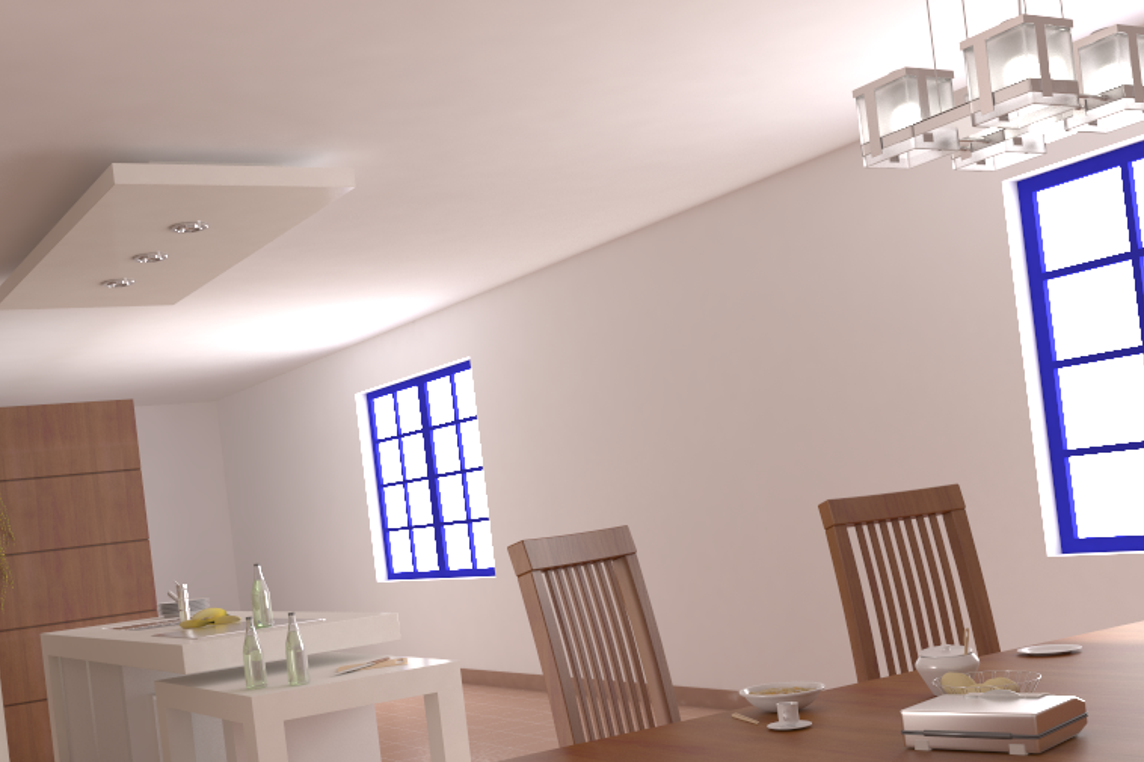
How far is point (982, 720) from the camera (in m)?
1.74
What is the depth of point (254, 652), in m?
4.27
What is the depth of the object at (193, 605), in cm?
654.5
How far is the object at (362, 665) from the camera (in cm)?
452.6
